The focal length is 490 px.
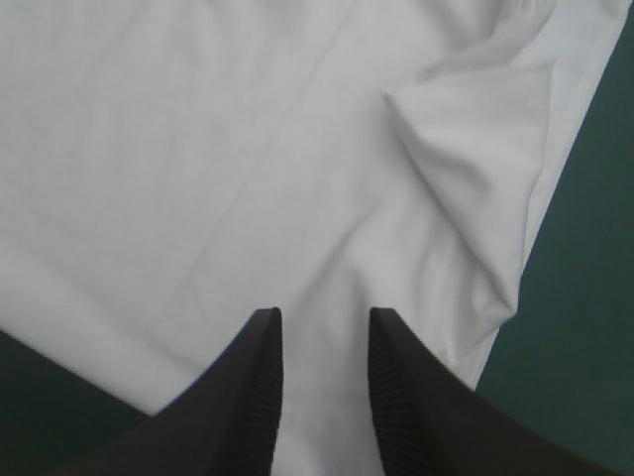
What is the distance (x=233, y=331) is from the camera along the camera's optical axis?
0.852 feet

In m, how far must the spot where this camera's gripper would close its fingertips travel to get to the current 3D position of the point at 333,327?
0.133

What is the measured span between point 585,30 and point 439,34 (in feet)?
0.249

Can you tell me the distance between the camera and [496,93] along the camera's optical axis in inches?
10.33

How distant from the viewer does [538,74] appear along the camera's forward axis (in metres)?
0.261

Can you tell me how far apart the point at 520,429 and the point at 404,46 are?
23.7 centimetres

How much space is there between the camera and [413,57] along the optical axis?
27.1 centimetres

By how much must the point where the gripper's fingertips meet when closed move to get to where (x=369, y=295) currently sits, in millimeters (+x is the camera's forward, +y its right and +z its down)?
(131, 26, 9)

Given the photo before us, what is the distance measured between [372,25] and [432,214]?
112mm

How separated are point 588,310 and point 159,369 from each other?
0.219m

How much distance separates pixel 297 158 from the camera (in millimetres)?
269

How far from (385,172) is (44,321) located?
0.205m

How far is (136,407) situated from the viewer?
0.261 metres

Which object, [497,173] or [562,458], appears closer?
[562,458]

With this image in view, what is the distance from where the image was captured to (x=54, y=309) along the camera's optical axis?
27.4 centimetres

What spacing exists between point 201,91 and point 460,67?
0.476ft

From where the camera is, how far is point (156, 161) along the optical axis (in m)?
0.280

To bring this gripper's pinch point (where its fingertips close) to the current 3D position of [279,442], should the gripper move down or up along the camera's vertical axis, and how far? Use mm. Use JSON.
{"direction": "down", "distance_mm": 84}

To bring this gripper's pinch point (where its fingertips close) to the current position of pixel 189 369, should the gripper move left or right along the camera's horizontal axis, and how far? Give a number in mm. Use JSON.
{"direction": "left", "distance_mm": 68}

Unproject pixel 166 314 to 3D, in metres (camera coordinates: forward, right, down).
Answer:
(0.266, -0.081, 0.054)

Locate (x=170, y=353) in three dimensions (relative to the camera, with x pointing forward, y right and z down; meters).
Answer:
(0.262, -0.077, 0.074)

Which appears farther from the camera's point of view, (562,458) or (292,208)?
(292,208)

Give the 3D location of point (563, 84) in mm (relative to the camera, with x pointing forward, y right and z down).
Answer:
(259, 129, -68)

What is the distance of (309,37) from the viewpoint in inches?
10.98

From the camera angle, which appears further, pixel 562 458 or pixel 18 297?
pixel 18 297
